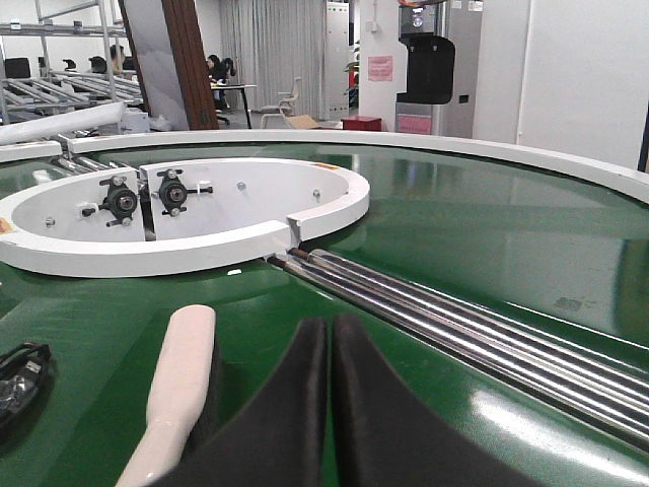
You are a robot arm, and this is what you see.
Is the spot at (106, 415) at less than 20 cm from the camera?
No
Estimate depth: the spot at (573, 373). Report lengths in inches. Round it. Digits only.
17
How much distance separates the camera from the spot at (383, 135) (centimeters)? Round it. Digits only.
157
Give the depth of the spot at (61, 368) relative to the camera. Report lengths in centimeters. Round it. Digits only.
45
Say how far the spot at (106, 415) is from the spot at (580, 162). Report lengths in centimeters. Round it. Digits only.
105
